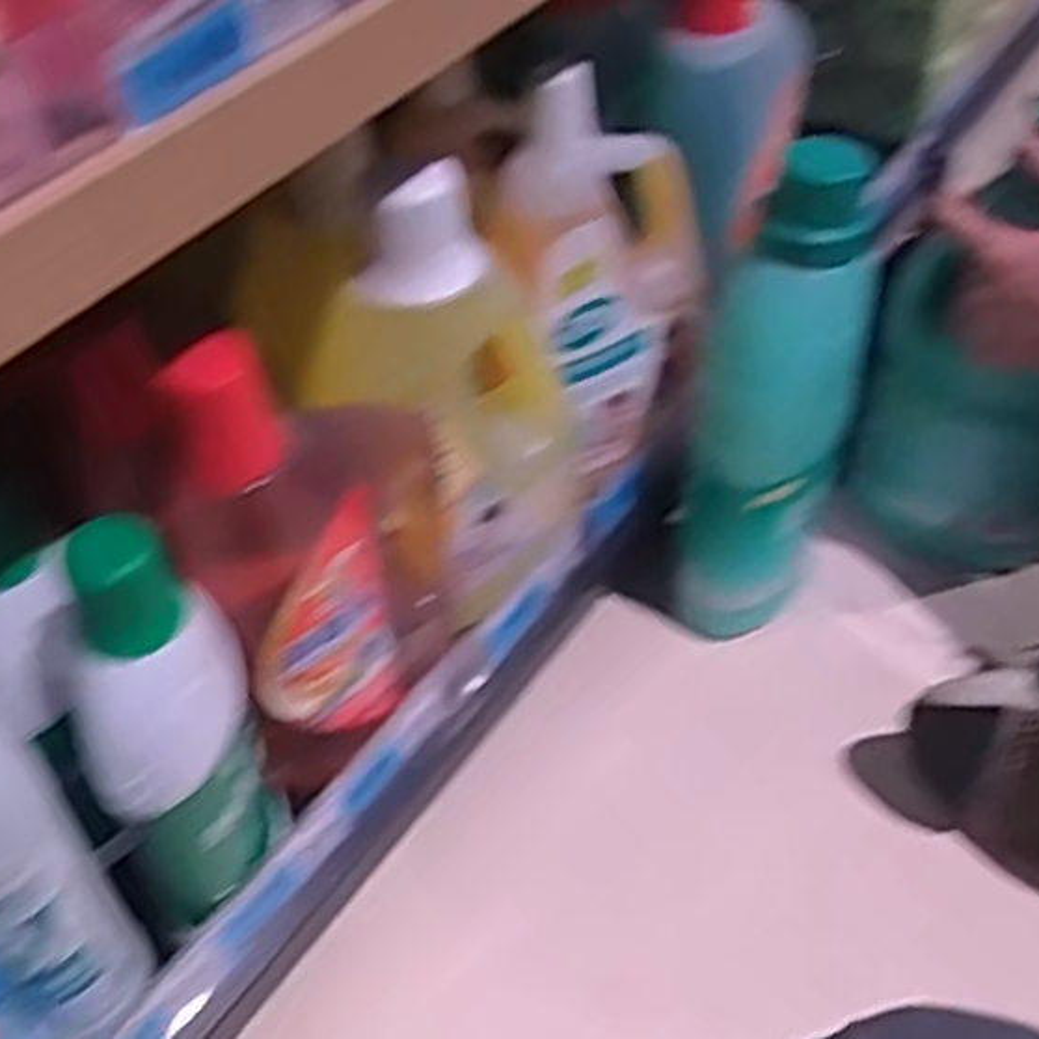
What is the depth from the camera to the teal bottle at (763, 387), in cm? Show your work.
Edge pixels: (832, 135), (719, 638)
Physical size across the line of sight ≈ 31.2 cm
Size in pixels = √((832 − 719)² + (638 − 135)²) = 516 px
Focal length ≈ 1180 px
Depth = focal length × physical size / size in pixels = 1180 × 31.2 / 516 = 71.3 cm
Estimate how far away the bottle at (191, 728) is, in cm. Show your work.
Edge pixels: (102, 515), (220, 907)
Physical size across the line of sight ≈ 18.2 cm
Size in pixels = √((220 − 102)² + (907 − 515)²) = 409 px
Depth = focal length × physical size / size in pixels = 1180 × 18.2 / 409 = 52.5 cm
